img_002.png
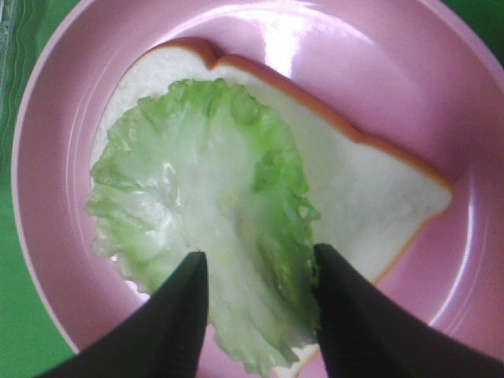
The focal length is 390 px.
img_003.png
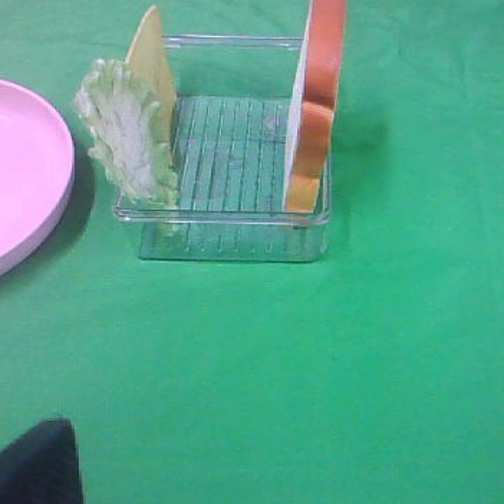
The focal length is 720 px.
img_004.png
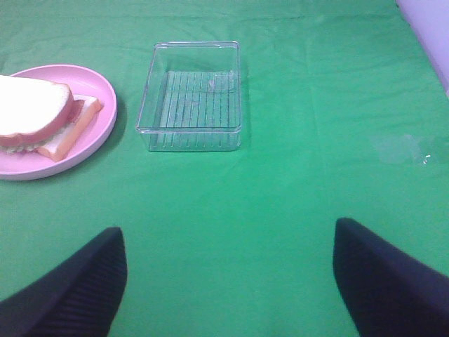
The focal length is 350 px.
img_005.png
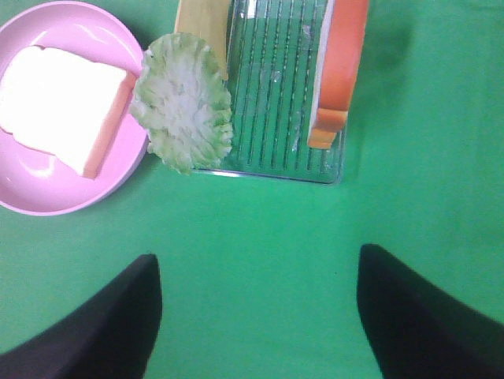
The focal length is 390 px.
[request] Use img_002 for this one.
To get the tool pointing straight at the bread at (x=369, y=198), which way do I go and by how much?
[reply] Approximately 4.6 centimetres to the right and 0.9 centimetres up.
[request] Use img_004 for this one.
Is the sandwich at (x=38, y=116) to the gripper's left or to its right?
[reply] Should be left.
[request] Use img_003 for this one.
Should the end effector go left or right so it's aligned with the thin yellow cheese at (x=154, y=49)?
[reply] The thin yellow cheese at (x=154, y=49)? left.
